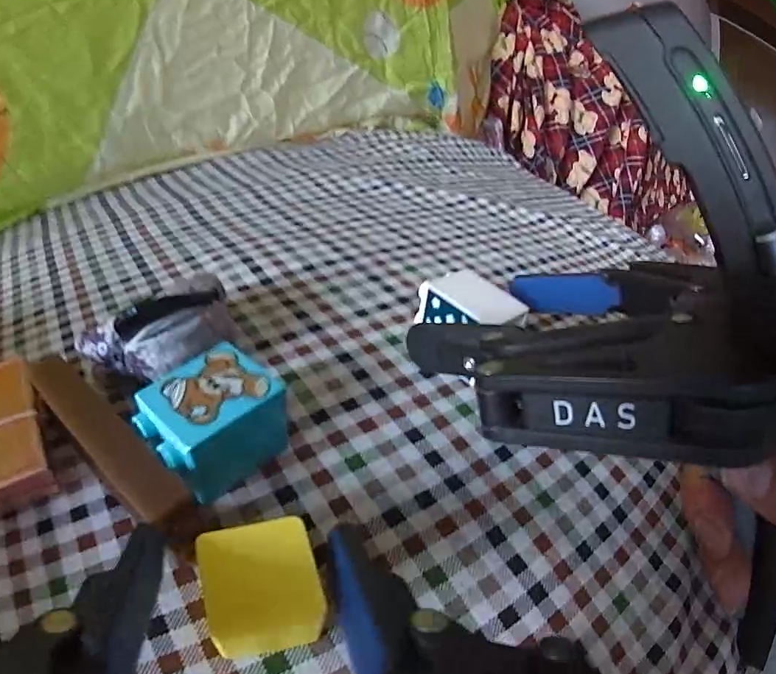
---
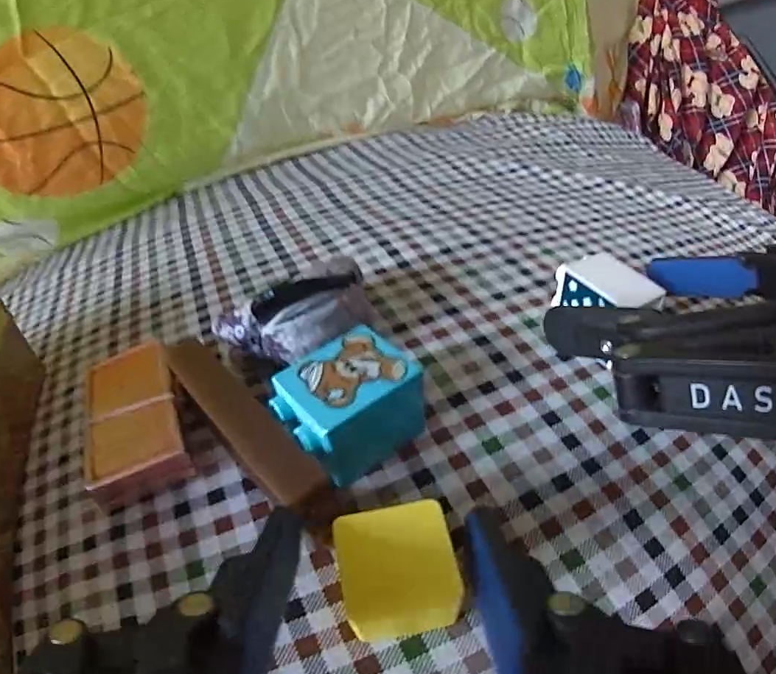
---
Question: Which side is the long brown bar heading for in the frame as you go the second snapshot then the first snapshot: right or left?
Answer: left

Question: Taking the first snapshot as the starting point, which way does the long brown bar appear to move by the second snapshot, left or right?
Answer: right

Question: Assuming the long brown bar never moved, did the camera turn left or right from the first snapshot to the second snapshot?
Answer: left

